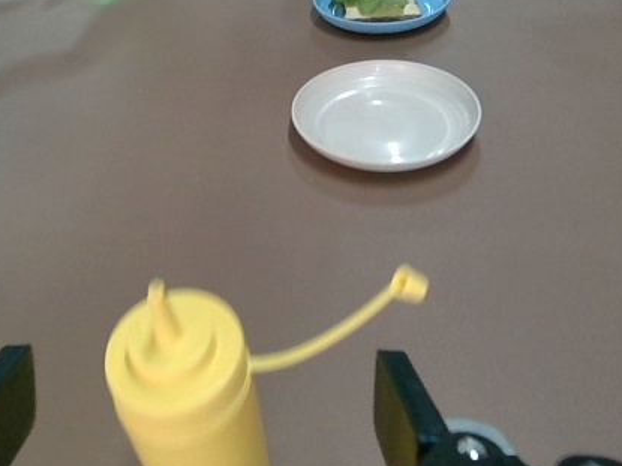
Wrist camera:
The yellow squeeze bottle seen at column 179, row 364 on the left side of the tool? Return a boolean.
true
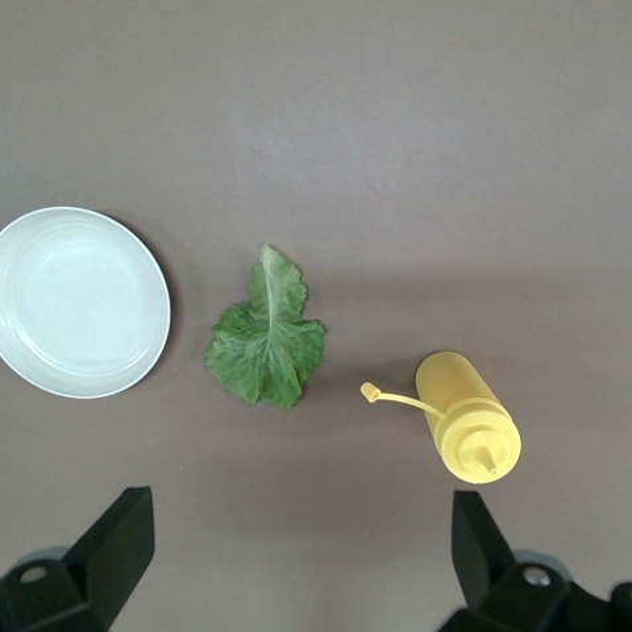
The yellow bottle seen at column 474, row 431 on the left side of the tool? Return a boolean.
false
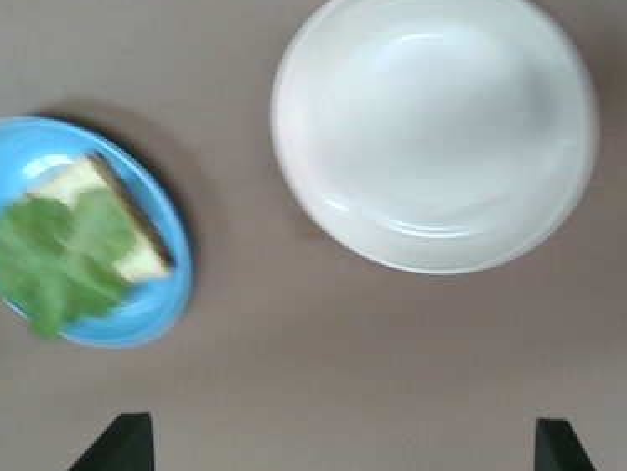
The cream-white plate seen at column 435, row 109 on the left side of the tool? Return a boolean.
false
